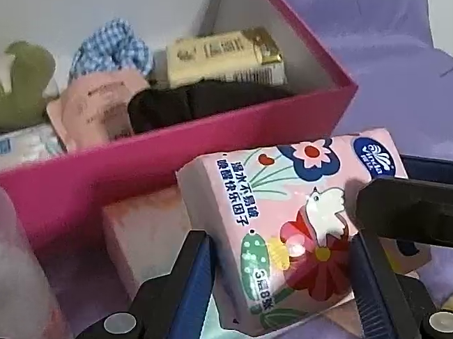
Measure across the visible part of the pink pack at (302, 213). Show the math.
Physical span ≈ 5.0 cm
Edge pixels: (282, 146), (331, 306)
Span in pixels = √((331 − 282)² + (306 − 146)²) = 167 px
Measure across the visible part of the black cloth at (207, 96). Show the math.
Physical span ≈ 7.9 cm
Edge pixels: (129, 114), (266, 84)
Span in pixels = √((266 − 129)² + (114 − 84)²) = 140 px
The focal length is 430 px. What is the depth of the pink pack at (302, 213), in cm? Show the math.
Depth = focal length × physical span ÷ span in pixels = 430 × 5.0 ÷ 167 = 12.9 cm
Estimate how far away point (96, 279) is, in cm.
22.0
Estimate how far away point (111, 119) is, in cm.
25.0
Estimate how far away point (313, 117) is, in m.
0.253
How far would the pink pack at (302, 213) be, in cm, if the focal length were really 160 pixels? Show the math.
Depth = focal length × physical span ÷ span in pixels = 160 × 5.0 ÷ 167 = 4.8 cm
